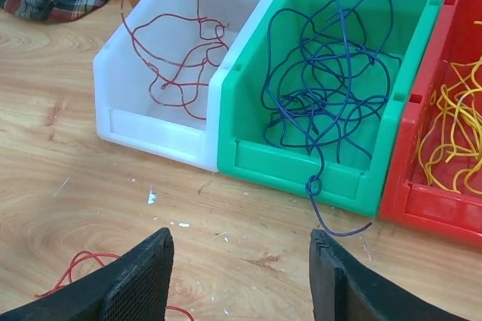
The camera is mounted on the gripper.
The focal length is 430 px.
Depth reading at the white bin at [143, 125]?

34.6 cm

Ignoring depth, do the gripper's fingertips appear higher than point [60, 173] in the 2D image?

no

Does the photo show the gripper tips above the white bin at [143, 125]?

no

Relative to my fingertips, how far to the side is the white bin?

8.8 cm to the left

